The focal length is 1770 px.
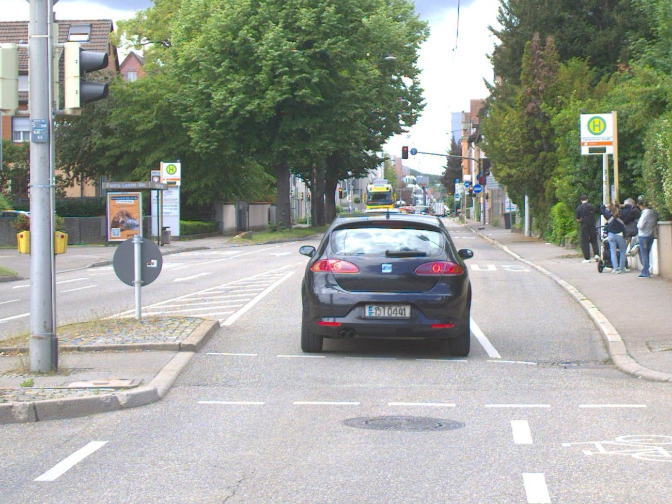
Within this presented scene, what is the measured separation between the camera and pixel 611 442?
11614 mm

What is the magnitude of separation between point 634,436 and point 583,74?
57.3 metres

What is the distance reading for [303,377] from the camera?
52.3 feet

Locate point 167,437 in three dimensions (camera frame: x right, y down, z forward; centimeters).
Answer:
(-110, 120, 1159)

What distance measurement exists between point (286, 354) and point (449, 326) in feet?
6.60

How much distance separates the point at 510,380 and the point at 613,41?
60.2m

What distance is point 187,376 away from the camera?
1530cm

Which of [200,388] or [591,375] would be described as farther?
[591,375]

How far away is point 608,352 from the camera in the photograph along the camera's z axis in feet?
62.8

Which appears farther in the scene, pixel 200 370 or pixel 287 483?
pixel 200 370

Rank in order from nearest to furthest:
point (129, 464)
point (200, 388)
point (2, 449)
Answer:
1. point (129, 464)
2. point (2, 449)
3. point (200, 388)

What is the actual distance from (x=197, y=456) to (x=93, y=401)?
2.26 meters

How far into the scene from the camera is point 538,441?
11.6 metres

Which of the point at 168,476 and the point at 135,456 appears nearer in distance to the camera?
the point at 168,476

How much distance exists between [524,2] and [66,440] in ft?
212

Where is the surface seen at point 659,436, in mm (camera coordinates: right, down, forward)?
(2170, 1229, 11863)

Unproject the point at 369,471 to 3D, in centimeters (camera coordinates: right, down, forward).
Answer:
(20, 127, 1039)

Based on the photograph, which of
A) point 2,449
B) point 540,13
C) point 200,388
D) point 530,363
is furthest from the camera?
point 540,13

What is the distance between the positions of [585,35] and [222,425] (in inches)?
2517

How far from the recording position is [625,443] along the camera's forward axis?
11.5 m

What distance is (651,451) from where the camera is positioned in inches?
441

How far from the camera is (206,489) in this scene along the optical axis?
9663 mm

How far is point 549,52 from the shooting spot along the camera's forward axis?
6594 cm
